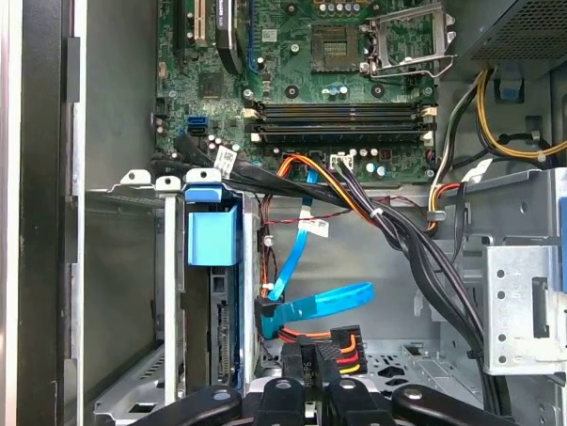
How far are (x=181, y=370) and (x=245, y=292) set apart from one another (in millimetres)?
50

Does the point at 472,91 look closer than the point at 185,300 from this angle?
No

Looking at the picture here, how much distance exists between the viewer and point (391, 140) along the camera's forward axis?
32.0 centimetres

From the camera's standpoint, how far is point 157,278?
335mm

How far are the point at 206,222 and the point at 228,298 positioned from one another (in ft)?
0.13

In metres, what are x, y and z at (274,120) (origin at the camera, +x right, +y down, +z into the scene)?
(-0.008, -0.078, 0.318)

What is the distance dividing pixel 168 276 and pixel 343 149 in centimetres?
19.4

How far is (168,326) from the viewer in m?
0.18

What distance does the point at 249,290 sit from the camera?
193mm

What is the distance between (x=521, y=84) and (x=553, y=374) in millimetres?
261

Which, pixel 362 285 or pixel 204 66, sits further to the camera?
pixel 204 66

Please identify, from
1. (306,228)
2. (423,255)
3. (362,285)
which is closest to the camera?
(362,285)

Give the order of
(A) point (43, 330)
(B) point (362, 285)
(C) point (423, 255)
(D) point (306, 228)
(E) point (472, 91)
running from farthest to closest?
(E) point (472, 91)
(D) point (306, 228)
(C) point (423, 255)
(B) point (362, 285)
(A) point (43, 330)

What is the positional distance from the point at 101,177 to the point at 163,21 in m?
0.18

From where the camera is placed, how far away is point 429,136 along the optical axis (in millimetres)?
302

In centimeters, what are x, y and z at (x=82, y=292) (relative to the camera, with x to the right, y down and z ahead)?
(-9.5, 3.8, 17.4)

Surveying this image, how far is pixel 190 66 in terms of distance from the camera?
1.084 ft

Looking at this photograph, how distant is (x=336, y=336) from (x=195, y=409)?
0.356 feet

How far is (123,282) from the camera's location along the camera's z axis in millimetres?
268

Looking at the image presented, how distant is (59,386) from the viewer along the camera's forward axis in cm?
16.7

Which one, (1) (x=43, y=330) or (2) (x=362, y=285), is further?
(2) (x=362, y=285)

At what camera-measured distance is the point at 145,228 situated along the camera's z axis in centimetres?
31.4

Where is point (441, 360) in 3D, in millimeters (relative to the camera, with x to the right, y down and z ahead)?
(132, 123, 307)
